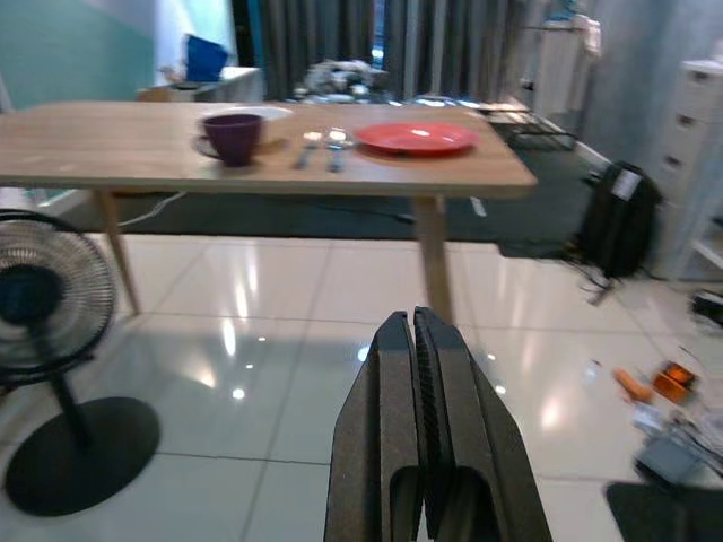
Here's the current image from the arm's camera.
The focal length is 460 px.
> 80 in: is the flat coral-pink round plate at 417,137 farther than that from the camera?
No
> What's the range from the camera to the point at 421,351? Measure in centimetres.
8.7 cm
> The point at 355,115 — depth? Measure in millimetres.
987 mm
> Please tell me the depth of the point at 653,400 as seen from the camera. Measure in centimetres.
115.1 cm
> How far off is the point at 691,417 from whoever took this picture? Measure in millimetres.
1105 mm
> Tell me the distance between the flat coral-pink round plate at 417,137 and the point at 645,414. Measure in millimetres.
895 mm
